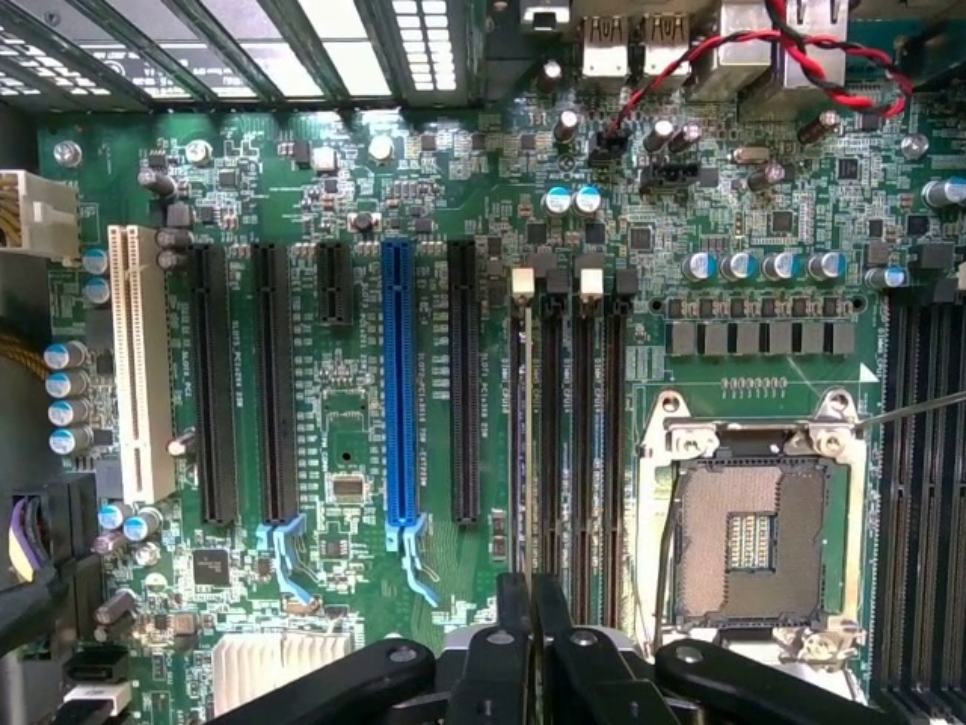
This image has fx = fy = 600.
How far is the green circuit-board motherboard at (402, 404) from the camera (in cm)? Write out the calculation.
Physical size ≈ 26.7 cm
Endpoints: (90, 422), (884, 378)
Size in the image = √((884 − 90)² + (422 − 378)²) = 795 px
Depth = focal length × physical size ÷ size in the image = 600 × 26.7 ÷ 795 = 20.2 cm
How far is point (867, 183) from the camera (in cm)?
19.2
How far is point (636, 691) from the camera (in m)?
0.08
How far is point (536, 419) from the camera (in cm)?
19.7
